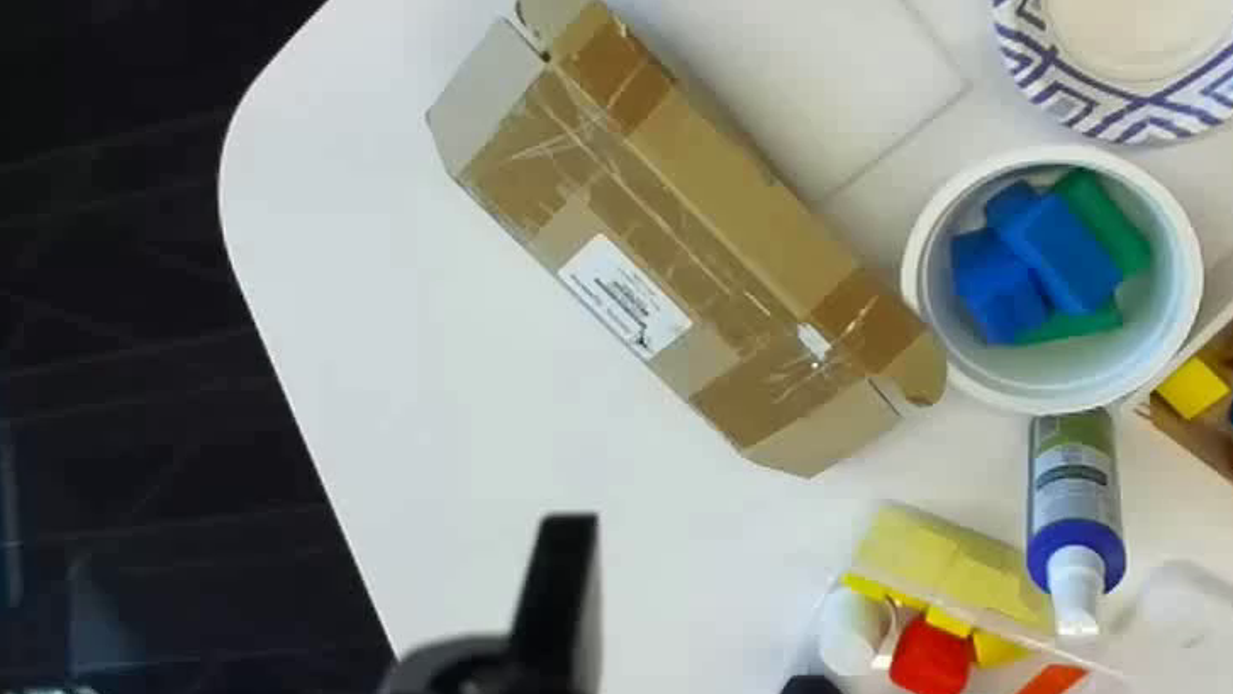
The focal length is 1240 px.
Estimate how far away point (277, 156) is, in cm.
80.4
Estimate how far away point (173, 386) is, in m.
1.910
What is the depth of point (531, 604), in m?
0.132
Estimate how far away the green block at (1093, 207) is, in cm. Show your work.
Actual size ≈ 6.6 cm
Opposite edges: (1065, 173), (1145, 270)
Apparent size = sqrt((1145 - 1065)^2 + (270 - 173)^2) = 126 px
Depth = focal length * actual size / apparent size = 1240 * 6.6 / 126 = 65.0 cm
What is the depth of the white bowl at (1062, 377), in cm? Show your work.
Actual size ≈ 14.1 cm
Opposite edges: (943, 341), (1179, 206)
Apparent size = sqrt((1179 - 943)^2 + (341 - 206)^2) = 272 px
Depth = focal length * actual size / apparent size = 1240 * 14.1 / 272 = 64.3 cm
